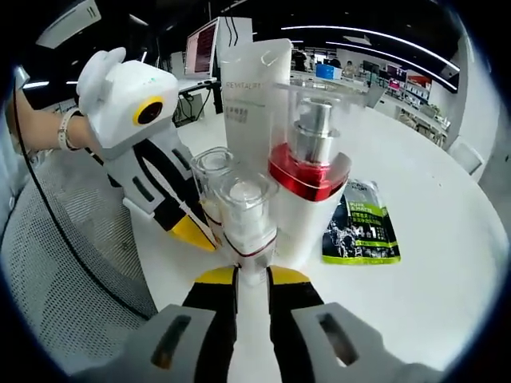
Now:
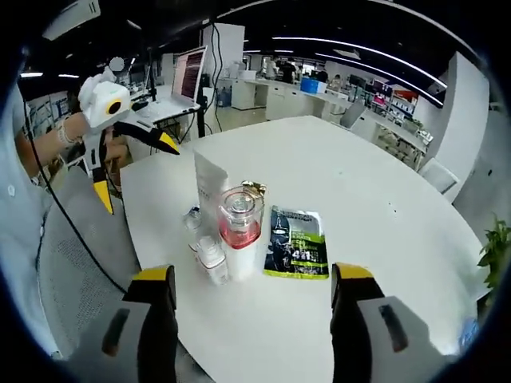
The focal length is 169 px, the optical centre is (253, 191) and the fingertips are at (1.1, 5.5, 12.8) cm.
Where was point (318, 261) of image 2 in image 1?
[386, 240]
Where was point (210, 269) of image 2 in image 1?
[247, 257]
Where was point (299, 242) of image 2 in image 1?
[361, 215]
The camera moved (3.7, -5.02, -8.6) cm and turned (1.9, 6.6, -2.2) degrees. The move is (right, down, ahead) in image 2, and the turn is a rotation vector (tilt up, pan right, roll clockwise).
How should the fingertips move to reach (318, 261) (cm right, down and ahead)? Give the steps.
Match in image 1: (386, 240)
Lens distortion: too large to triangulate
Depth by eye ≈ 26.8 cm
Right of the camera ≈ 11.6 cm
Down from the camera ≈ 12.7 cm
Offset = (right, down, depth) − fingertips = (11.6, 12.7, 26.8) − (1.1, 5.5, 12.8) = (10.5, 7.2, 14.0) cm
If I closed now, would that point be between the fingertips? no
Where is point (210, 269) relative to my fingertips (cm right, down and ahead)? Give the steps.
Match in image 1: (247, 257)
Lens distortion: too large to triangulate
Depth by eye ≈ 18.1 cm
Right of the camera ≈ -5.2 cm
Down from the camera ≈ 9.3 cm
Offset = (right, down, depth) − fingertips = (-5.2, 9.3, 18.1) − (1.1, 5.5, 12.8) = (-6.3, 3.8, 5.3) cm
If I closed now, would that point be between the fingertips? no
